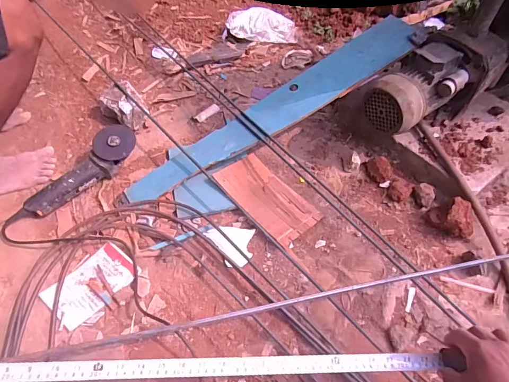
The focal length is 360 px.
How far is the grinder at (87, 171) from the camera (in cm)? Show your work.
Opposite edges: (38, 217), (131, 129)
Real size: about 31.2 cm
Size in the image = sqrt((131 - 38)^2 + (217 - 129)^2) = 128 px
Depth = focal length * real size / size in the image = 360 * 31.2 / 128 = 87.8 cm
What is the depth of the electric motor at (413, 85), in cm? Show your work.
Opposite edges: (367, 122), (462, 53)
Real size: about 28.1 cm
Size in the image = sqrt((462 - 367)^2 + (122 - 53)^2) = 117 px
Depth = focal length * real size / size in the image = 360 * 28.1 / 117 = 86.5 cm
